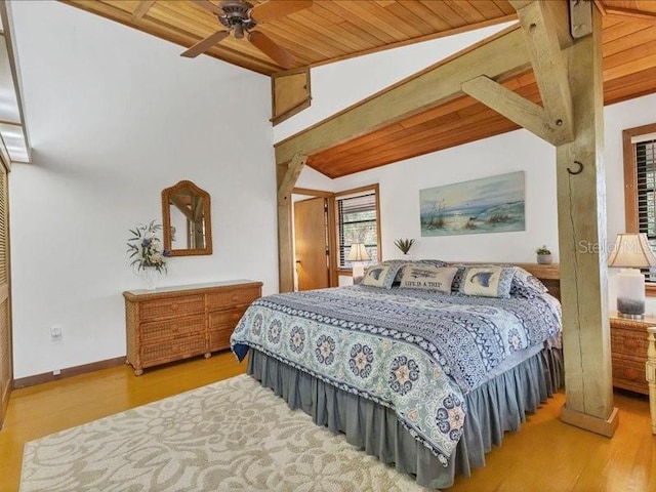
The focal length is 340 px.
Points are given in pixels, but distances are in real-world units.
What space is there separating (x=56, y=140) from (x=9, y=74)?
7.43ft

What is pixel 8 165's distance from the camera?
300cm

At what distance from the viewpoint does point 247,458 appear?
199cm

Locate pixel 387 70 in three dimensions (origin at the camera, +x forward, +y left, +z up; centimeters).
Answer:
(328, -58, 169)

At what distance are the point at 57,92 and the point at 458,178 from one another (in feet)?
14.3

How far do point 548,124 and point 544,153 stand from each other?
4.96 feet

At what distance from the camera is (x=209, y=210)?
438cm

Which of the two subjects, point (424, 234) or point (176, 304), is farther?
point (424, 234)

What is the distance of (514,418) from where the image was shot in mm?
2178

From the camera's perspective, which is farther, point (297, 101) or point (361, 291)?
point (297, 101)

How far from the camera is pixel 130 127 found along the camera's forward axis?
3.80m

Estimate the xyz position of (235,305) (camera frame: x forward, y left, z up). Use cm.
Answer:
(408, 111, -72)

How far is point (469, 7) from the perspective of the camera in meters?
2.38

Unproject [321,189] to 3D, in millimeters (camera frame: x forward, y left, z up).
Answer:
(5812, 113, 967)

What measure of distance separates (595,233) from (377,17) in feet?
7.45

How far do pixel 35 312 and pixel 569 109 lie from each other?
182 inches

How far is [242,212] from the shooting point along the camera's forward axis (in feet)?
15.5

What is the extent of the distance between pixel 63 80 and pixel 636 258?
5182 millimetres

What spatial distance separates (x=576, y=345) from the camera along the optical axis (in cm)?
220

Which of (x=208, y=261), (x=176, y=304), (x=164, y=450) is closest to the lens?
(x=164, y=450)

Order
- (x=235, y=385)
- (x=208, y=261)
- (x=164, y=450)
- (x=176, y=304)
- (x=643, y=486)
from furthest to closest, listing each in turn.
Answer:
(x=208, y=261), (x=176, y=304), (x=235, y=385), (x=164, y=450), (x=643, y=486)

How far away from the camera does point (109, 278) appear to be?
12.0 ft

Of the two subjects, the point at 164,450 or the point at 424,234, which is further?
the point at 424,234
